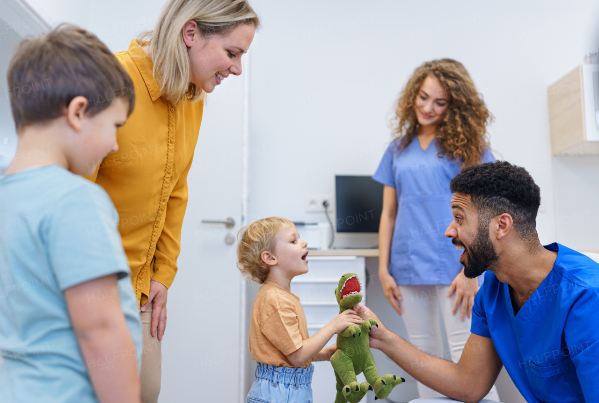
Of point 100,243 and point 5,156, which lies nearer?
point 100,243

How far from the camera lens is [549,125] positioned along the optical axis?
267cm

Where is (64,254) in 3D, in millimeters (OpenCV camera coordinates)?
(-281, 63, 518)

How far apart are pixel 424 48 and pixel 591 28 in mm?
1063

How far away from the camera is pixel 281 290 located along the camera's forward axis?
51.8 inches

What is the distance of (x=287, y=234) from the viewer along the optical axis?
4.58 ft

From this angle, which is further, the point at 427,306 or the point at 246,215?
the point at 246,215

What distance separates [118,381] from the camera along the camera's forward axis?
0.55m

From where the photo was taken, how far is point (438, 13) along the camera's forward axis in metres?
2.79

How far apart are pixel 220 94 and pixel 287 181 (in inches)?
25.9

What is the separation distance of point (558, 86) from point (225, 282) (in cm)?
224

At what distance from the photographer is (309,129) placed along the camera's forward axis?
2721 mm

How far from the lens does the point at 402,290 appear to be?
72.0 inches

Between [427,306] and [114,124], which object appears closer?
[114,124]

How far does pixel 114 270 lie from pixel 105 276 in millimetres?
15

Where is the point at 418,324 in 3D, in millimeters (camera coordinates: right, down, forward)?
(480, 497, 1756)

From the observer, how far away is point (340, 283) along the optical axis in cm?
126

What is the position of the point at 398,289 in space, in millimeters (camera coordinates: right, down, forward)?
(424, 376, 1847)

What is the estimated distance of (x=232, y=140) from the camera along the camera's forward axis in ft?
7.70

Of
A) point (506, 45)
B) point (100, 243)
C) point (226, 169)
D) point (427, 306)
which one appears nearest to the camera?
point (100, 243)

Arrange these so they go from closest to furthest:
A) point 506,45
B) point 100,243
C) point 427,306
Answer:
point 100,243, point 427,306, point 506,45

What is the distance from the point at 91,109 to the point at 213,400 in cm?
200

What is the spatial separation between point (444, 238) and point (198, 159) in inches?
52.4
